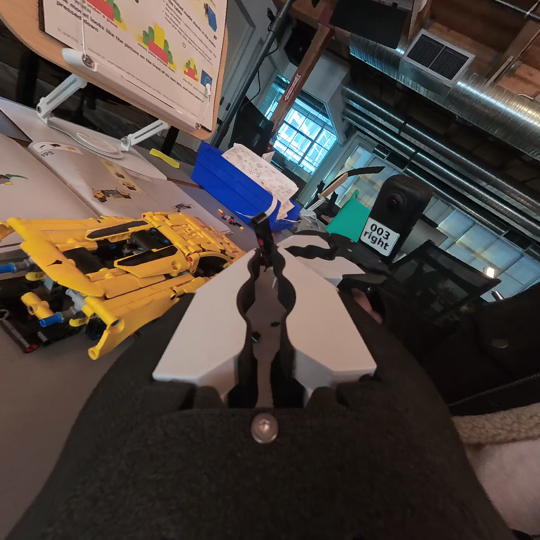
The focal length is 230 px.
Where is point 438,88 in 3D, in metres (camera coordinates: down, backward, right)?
(-2.201, -2.746, 2.037)

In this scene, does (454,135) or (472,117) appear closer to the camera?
(472,117)

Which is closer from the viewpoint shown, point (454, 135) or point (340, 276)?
point (340, 276)

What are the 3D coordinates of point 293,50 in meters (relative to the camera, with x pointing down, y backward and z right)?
(-4.662, -4.812, 0.499)

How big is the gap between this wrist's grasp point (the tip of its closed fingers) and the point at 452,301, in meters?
1.269

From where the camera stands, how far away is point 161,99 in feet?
1.240

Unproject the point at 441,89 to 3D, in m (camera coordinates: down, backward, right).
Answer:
(-2.174, -2.730, 2.062)

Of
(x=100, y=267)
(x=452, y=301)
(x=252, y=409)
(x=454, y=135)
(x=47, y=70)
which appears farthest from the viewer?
(x=454, y=135)

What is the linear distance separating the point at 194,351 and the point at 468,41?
16.063 ft

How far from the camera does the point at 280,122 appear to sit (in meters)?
4.309

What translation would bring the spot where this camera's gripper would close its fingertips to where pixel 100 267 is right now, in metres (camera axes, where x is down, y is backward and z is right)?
(0.013, -0.005, -0.118)

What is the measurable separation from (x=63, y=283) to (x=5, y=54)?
10.853 feet

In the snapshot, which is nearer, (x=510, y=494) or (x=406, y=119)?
(x=510, y=494)

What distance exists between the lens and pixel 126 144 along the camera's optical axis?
0.492 meters

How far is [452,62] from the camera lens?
100.70 inches

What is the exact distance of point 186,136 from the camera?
422.2 centimetres

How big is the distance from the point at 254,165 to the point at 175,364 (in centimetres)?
71.6

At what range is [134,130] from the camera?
9.439 feet

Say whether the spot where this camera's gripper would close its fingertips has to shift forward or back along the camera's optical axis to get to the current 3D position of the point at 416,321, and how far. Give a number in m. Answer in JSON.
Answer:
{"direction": "forward", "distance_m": 0.202}

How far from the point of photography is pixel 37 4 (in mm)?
241

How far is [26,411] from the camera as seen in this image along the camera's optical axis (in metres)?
0.120

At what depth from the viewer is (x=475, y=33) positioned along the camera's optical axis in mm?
2817

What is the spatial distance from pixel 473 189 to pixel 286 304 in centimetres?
656.9

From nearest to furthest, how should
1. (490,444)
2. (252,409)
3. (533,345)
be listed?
(252,409)
(490,444)
(533,345)

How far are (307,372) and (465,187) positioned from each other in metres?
6.645

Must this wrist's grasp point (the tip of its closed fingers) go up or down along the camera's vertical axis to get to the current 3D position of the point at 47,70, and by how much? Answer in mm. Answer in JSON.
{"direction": "up", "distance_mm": 1514}

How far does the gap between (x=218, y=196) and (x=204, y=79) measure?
246 millimetres
